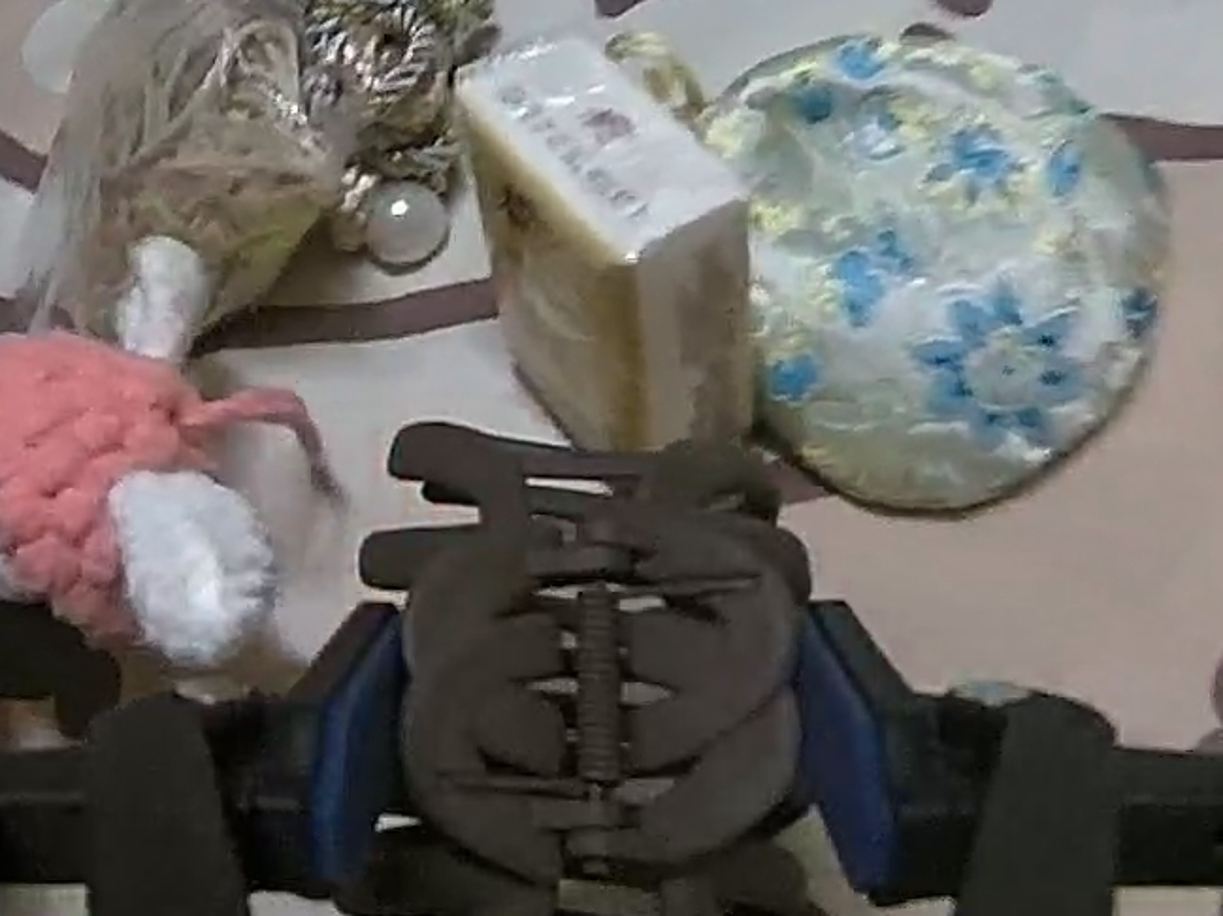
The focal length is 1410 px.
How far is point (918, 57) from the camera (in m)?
0.266
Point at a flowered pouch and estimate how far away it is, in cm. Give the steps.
Location: (954, 232)
Edge pixels: (904, 38), (1005, 491)
Apparent span = sqrt((1005 - 904)^2 + (491 - 38)^2) = 464 px
True span ≈ 8.9 cm
Distance from the camera = focal length * true span / apparent span = 1410 * 8.9 / 464 = 27.0 cm
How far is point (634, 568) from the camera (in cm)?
13.1
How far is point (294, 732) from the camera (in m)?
0.102
